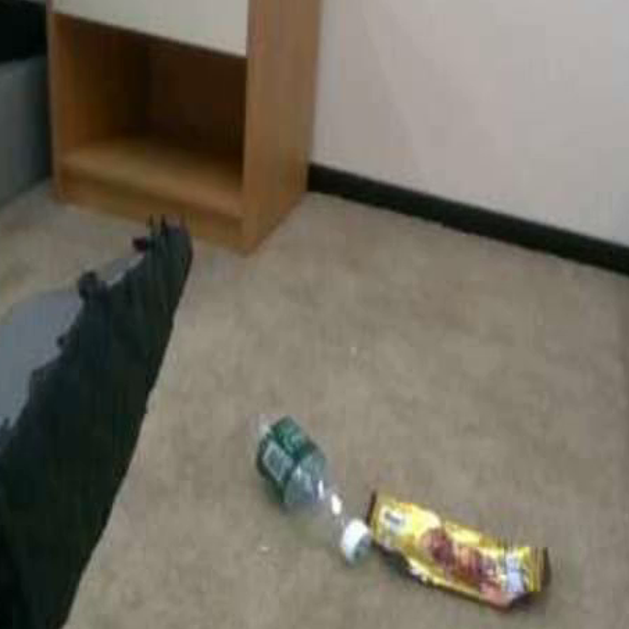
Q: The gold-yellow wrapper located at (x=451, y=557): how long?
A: About 0.198 meters.
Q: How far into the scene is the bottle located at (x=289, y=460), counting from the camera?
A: About 0.760 meters.
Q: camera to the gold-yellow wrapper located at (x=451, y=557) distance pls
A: About 0.745 meters.
